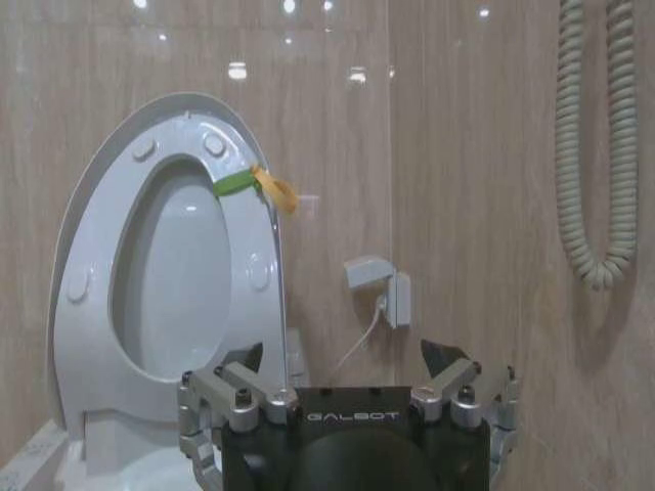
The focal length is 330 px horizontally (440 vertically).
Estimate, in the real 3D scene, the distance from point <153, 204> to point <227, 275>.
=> Best guess: 6.9 in.
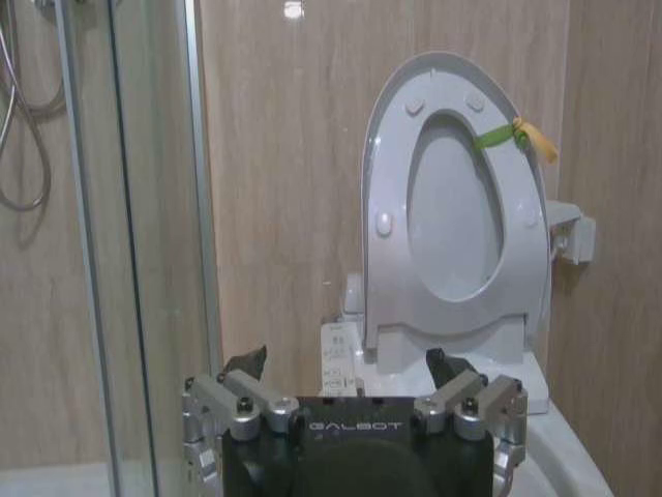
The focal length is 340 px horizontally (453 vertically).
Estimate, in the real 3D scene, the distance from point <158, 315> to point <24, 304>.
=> Best guess: 26.5 in.
